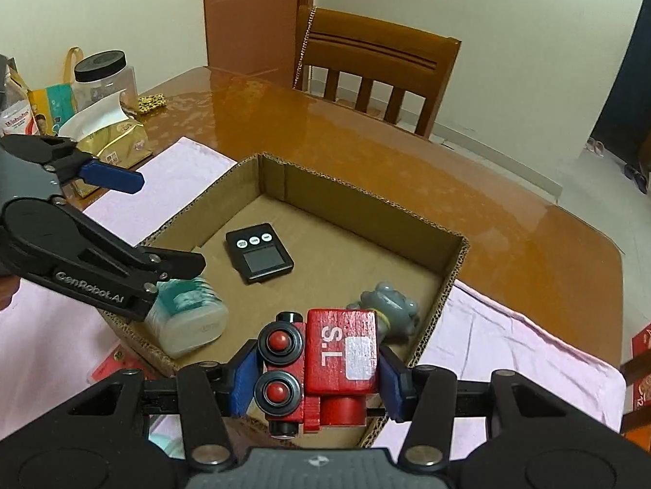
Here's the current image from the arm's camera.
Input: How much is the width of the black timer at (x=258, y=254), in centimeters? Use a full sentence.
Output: The real-world width of the black timer at (x=258, y=254) is close to 5.5 centimeters.
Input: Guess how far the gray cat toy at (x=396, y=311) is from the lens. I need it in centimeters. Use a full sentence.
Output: In this image, the depth of the gray cat toy at (x=396, y=311) is roughly 29.2 centimeters.
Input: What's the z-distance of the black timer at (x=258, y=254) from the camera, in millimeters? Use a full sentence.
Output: In camera coordinates, the black timer at (x=258, y=254) has a depth of 360 millimeters.
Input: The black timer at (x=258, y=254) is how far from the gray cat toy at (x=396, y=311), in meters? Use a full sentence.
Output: A string stretched from the gray cat toy at (x=396, y=311) to the black timer at (x=258, y=254) would measure 0.150 meters.
